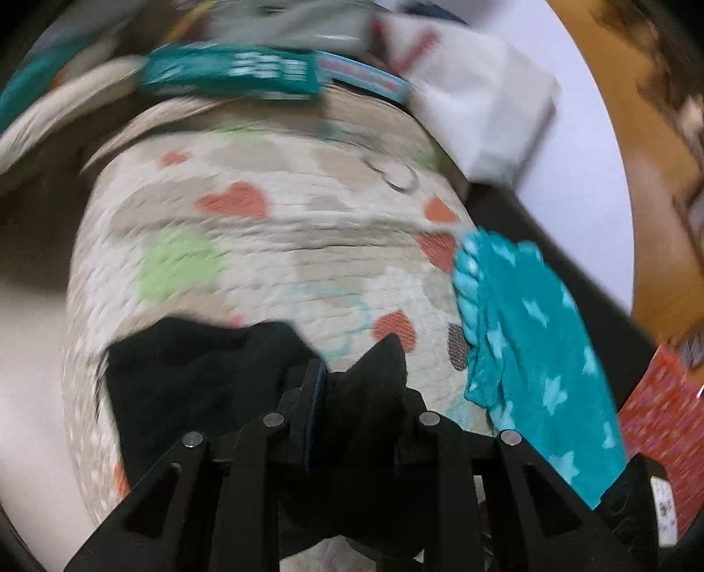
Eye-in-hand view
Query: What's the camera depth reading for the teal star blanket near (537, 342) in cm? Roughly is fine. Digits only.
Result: 30
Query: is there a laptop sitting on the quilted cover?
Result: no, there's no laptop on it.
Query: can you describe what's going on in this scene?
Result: a black gripper is over a patterned, quilted cover with a dark piece of cloth bunched up near its jaws. another cloth with a star print lies to the right, and some packages and a white bag sit toward the top. part of a wooden-looking floor shows at the upper right.
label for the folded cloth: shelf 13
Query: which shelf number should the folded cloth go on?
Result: shelf 13
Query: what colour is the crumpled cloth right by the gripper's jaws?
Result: black
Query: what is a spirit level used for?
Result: it's used to check whether a surface is level or plumb.
